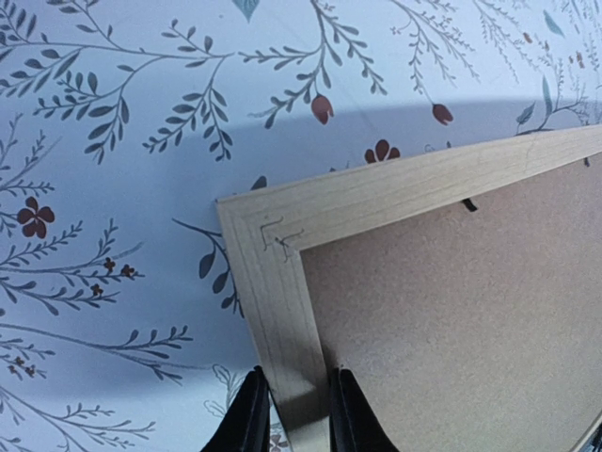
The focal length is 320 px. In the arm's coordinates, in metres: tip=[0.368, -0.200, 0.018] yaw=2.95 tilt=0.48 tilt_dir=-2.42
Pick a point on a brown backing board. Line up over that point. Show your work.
Brown backing board: pixel (463, 315)
Where the gripper would land: (296, 379)
Error right in the picture ~ 0.079 m
Error up in the picture ~ 0.007 m
Picture right, in the arm's axes = (cos(yaw), sin(yaw)) = (cos(2.95), sin(2.95)) = (-0.982, 0.190)
Picture up, in the arm's axes = (-sin(yaw), cos(yaw)) = (-0.190, -0.982)
Move = error right * picture right + error up * picture up = 0.079 * (-0.982, 0.190) + 0.007 * (-0.190, -0.982) = (-0.079, 0.008) m
Goal = tip + move = (0.368, -0.200) + (-0.079, 0.008) = (0.289, -0.192) m
Length of the move = sqrt((-0.079)**2 + 0.008**2) = 0.079 m
Already lined up (within 0.02 m)? 0.079 >= 0.02, so no
